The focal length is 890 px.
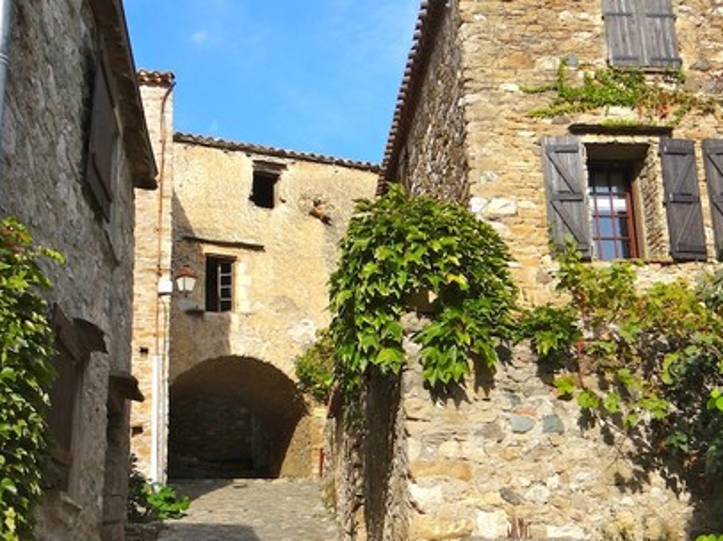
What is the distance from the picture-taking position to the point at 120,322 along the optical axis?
9.02m

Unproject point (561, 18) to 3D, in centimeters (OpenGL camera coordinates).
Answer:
(218, 274, -971)

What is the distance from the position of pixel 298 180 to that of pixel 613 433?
14118mm

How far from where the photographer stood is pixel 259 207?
19.7m

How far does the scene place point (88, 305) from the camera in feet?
23.1

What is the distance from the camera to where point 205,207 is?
18997 millimetres

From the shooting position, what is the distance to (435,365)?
643 centimetres

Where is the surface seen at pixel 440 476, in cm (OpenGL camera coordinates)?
(56, -147, -626)

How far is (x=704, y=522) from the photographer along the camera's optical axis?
6.81 meters

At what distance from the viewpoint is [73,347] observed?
6114mm

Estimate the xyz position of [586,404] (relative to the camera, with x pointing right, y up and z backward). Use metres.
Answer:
(1.73, -1.03, -6.71)

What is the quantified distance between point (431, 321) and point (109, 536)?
4.40 metres

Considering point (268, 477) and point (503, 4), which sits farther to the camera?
point (268, 477)

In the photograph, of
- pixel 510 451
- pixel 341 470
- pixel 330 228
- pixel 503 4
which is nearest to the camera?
pixel 510 451

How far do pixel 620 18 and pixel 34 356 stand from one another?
24.7ft

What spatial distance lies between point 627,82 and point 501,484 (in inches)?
199

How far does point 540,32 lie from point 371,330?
15.2ft

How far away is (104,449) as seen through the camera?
778cm

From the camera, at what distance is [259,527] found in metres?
12.5

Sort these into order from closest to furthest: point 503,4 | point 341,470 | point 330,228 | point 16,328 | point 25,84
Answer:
point 16,328
point 25,84
point 503,4
point 341,470
point 330,228

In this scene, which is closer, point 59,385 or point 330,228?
point 59,385

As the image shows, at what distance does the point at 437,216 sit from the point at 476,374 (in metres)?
1.27

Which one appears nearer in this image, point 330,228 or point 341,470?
point 341,470
